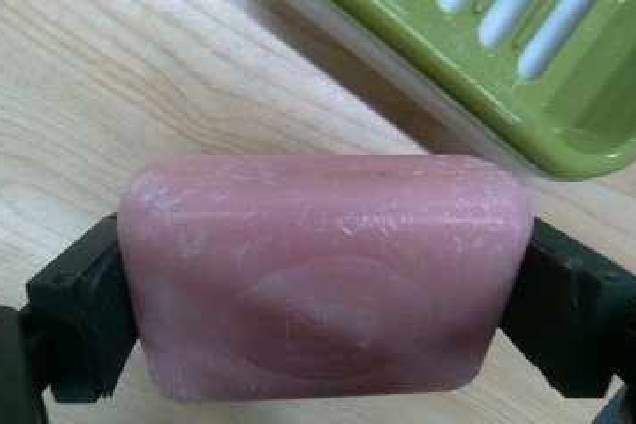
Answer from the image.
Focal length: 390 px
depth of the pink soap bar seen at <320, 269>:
6 centimeters.
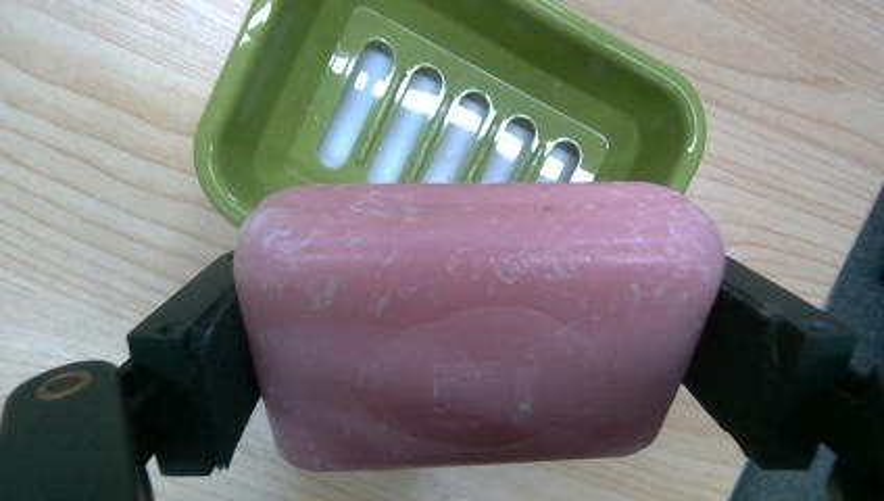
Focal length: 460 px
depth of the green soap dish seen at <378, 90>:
15 centimeters.
